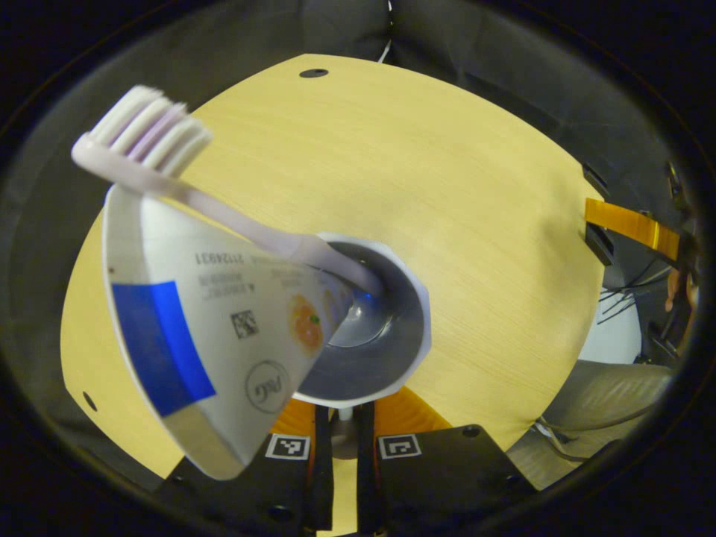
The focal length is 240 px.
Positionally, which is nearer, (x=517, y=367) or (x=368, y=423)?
(x=368, y=423)

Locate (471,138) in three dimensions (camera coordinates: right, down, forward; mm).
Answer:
(136, -173, 218)

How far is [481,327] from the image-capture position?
189mm

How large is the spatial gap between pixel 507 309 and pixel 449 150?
0.193 metres

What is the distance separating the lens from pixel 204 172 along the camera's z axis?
0.670 ft

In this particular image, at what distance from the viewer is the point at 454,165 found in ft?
0.693

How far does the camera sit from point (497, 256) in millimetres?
199

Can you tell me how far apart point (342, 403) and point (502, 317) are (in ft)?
0.603

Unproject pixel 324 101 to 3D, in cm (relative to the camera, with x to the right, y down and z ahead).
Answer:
(-3.6, -23.2, 22.1)

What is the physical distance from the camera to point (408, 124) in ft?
0.714

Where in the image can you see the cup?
(382,328)

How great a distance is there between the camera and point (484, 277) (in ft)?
0.642

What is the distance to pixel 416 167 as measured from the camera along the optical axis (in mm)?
210

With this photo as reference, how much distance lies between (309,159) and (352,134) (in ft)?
0.187

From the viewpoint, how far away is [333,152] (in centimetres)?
21.0

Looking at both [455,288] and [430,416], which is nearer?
[430,416]

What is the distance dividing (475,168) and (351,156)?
0.131 metres
